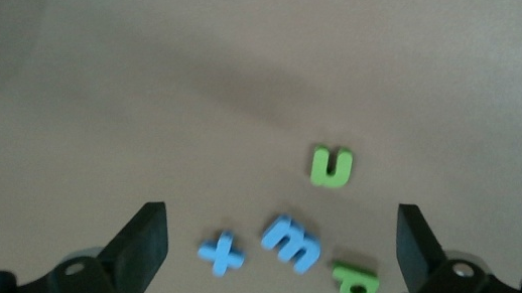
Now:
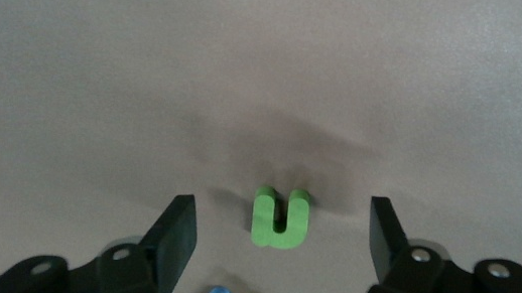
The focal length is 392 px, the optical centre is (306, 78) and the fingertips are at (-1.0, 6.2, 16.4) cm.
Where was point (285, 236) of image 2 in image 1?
[334, 179]
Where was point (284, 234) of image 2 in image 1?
[333, 177]
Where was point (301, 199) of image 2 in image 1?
[347, 154]
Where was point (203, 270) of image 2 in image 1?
[272, 201]
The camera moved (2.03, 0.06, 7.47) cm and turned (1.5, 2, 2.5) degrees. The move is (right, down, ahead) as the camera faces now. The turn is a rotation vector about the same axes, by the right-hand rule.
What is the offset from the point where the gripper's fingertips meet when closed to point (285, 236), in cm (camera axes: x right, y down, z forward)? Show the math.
Same point in image 1: (334, 179)
Lens distortion: small
With the camera's turn undone = (334, 179) rotated by (-1.5, -2, -2.5) degrees = (325, 189)
Shift in y = 189 - 236 = -47 px
Pixels from centre = 189 - 78 = 111 px
Depth = (focal length * move down - pixels from centre * move ahead) / shift = (392 * 0.06 - 111 * 7.47) / (-47) = (23.52 - 829.17) / (-47) = -805.65 / (-47) = 17.1 cm
Right of the camera = (x - centre x) * depth / focal length = (285 - 306) * 17.1 / 392 = -0.9 cm
Down from the camera = (y - centre y) * depth / focal length = (236 - 78) * 17.1 / 392 = 6.9 cm
From the fingertips = (right, down, depth) - fingertips = (-0.9, 6.9, 17.1) - (-1.0, 6.2, 16.4) = (0.1, 0.7, 0.7) cm
If I closed now, would that point be between the fingertips? maybe
